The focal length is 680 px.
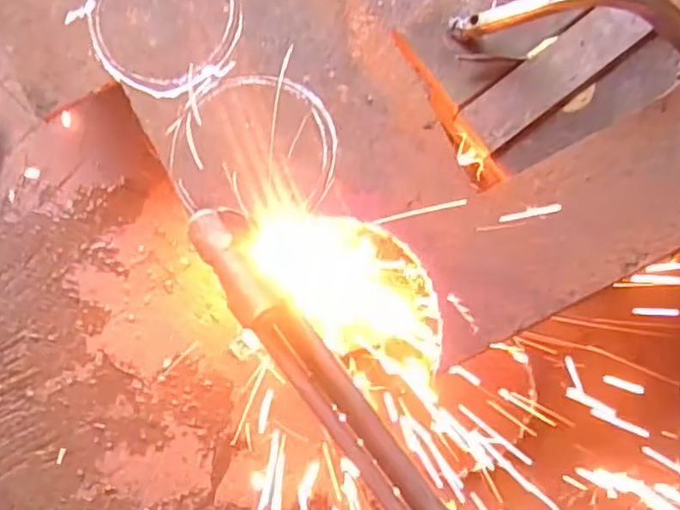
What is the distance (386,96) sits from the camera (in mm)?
365

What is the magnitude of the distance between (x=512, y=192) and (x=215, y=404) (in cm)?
22.0

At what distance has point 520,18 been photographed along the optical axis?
0.34 metres

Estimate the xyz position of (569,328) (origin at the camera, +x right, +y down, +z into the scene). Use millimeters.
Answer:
(139, 45, 412)

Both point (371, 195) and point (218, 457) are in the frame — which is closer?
point (371, 195)

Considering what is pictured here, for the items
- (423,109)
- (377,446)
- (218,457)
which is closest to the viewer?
(377,446)

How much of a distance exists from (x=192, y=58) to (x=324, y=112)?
8.3 centimetres

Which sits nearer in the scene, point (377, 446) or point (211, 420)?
point (377, 446)

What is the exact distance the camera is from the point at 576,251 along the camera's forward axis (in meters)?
0.34

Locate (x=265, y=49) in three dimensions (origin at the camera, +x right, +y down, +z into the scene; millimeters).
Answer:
(-41, -114, 375)

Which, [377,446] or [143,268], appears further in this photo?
[143,268]

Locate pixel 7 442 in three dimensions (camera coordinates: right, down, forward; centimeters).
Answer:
(-20.9, 11.7, 42.6)

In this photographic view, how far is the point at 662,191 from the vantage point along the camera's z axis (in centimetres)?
34.0

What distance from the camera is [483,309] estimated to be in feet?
1.15

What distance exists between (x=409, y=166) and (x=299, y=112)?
68 millimetres

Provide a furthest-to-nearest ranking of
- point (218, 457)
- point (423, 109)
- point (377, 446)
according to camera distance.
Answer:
1. point (218, 457)
2. point (423, 109)
3. point (377, 446)

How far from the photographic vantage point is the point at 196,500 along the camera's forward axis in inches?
16.40

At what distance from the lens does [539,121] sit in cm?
36.5

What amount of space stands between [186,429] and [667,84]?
0.34 meters

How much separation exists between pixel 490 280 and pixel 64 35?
0.921 ft

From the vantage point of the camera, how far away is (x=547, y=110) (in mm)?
364

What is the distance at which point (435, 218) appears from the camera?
356mm

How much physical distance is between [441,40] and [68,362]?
29.9 cm
